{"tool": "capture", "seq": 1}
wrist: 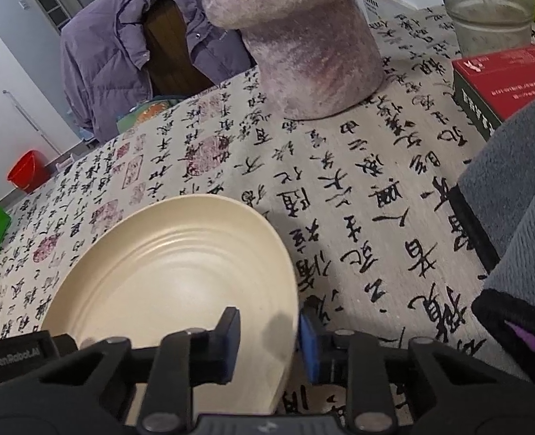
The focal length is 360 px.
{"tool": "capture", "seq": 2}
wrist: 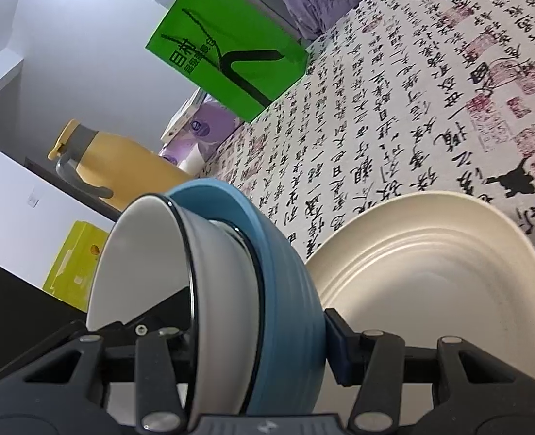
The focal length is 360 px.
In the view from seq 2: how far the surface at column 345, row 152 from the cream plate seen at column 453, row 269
Around 9.1 inches, point to point.
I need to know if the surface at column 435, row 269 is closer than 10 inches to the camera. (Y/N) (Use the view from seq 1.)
Y
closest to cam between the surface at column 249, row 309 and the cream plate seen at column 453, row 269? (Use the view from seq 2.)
Should be the surface at column 249, row 309.
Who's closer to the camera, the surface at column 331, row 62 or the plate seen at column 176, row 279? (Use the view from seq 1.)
The plate seen at column 176, row 279 is the nearer one.
